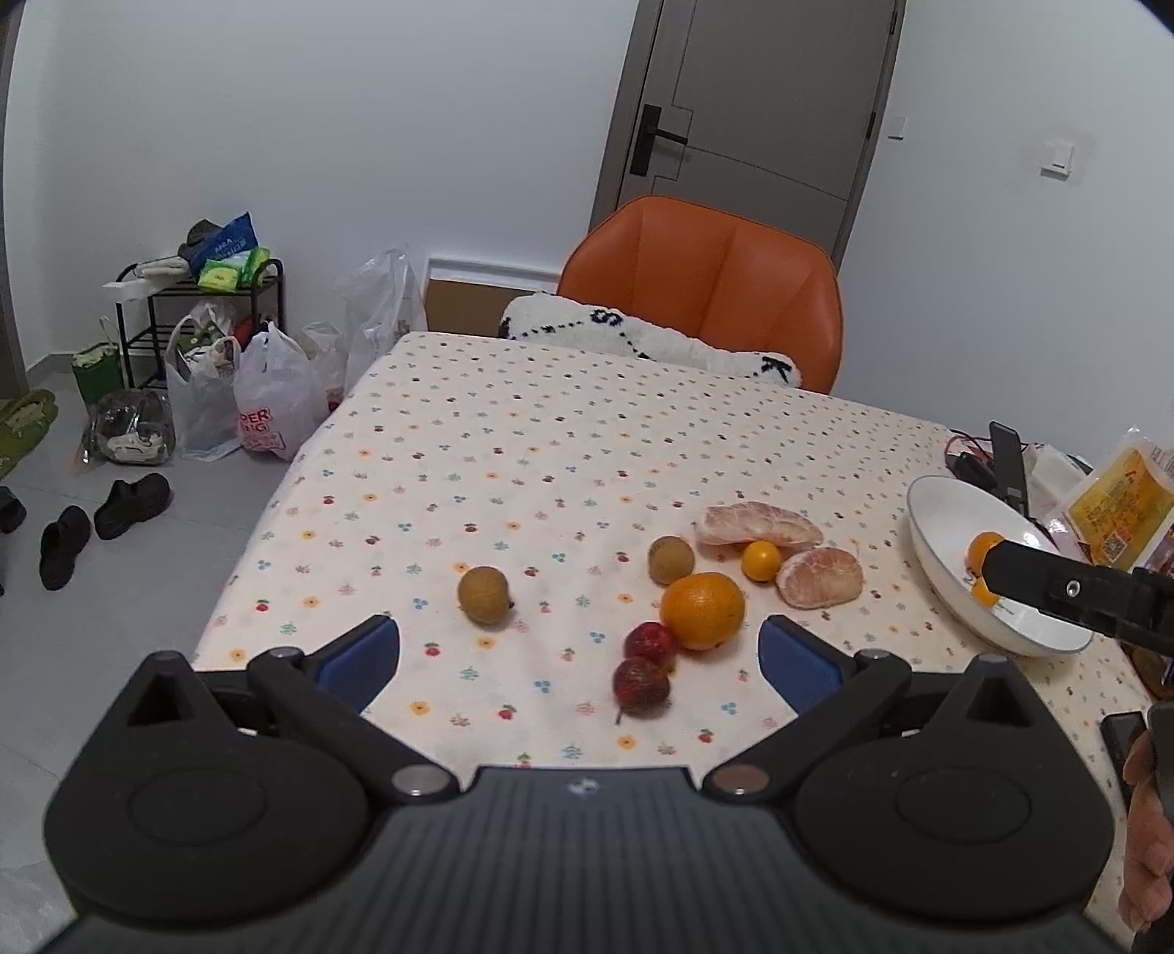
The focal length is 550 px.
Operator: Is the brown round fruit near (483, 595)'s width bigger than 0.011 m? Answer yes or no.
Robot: yes
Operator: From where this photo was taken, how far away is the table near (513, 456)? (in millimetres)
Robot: 382 mm
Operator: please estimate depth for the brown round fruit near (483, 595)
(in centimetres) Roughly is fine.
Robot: 25 cm
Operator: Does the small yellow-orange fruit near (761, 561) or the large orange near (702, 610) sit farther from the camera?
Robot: the small yellow-orange fruit
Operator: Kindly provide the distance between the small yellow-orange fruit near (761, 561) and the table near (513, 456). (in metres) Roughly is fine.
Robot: 0.18 m
